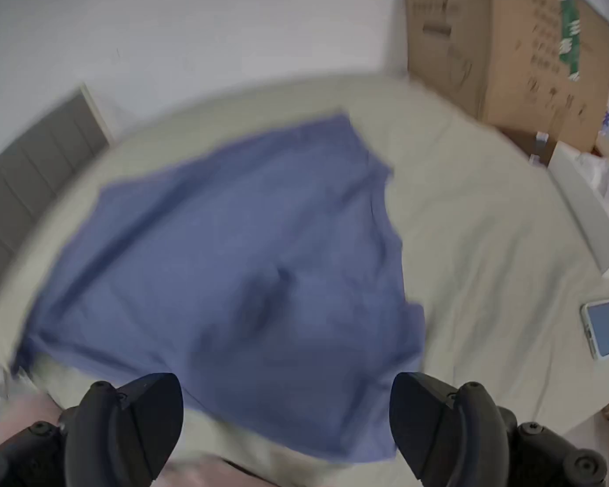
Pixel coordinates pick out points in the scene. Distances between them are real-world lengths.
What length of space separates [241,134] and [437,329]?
521 mm

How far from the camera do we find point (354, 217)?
303 mm

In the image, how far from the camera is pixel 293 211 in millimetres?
322

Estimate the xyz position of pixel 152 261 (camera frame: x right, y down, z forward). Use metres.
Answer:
(-0.210, 0.021, 0.302)

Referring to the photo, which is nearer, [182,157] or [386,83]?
[182,157]

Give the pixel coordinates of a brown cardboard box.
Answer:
(510,36)

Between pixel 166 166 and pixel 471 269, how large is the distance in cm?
58.8

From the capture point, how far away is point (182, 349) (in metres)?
0.216

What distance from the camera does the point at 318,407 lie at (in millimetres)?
172

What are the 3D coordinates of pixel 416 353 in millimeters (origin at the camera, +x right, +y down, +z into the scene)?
(100, 94, 192)

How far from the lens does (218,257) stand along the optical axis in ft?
0.945

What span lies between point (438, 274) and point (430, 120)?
1.376 ft

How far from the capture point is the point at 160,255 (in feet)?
1.002

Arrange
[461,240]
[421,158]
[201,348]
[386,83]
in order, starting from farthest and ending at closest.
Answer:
[386,83]
[421,158]
[461,240]
[201,348]

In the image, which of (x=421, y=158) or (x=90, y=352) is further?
(x=421, y=158)

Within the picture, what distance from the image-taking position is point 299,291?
243mm

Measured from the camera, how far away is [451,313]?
0.211 m

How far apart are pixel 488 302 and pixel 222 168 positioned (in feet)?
1.456
